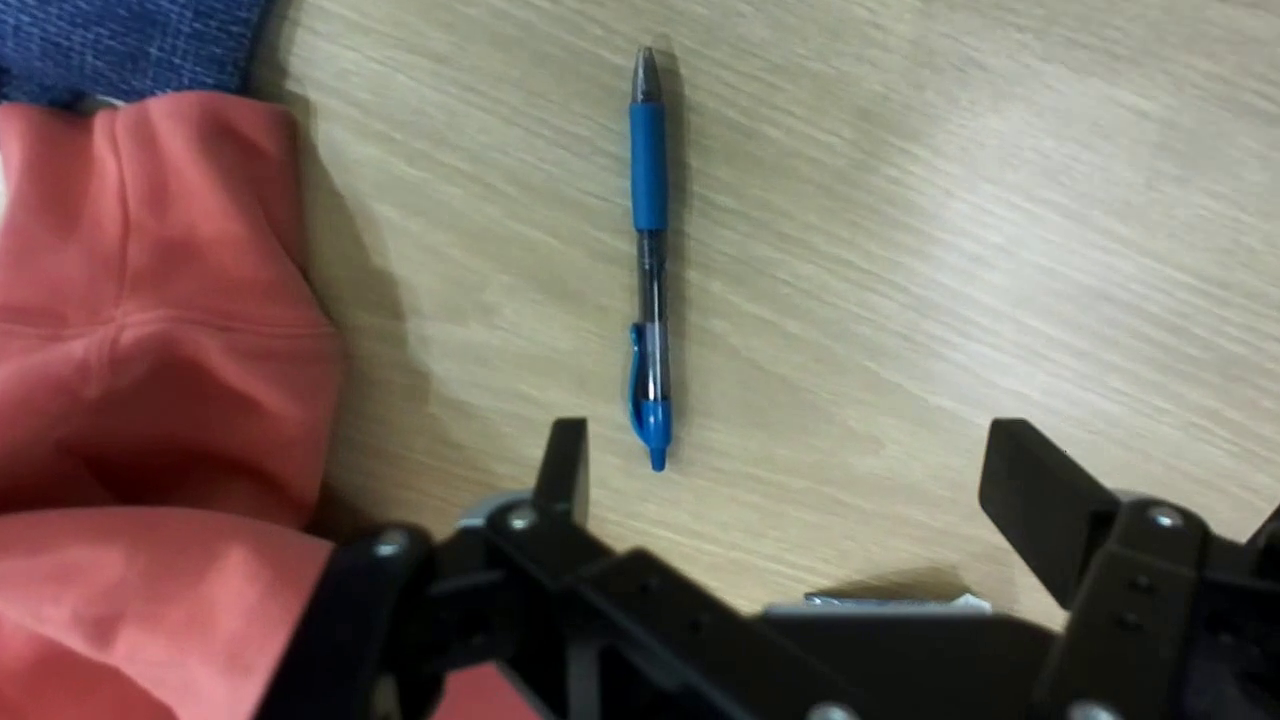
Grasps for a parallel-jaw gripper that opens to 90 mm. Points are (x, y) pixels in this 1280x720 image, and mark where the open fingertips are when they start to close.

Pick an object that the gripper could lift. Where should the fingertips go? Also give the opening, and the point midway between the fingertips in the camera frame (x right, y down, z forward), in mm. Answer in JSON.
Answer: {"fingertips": [[600, 232], [699, 223]], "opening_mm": 33, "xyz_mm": [1, -44, 241]}

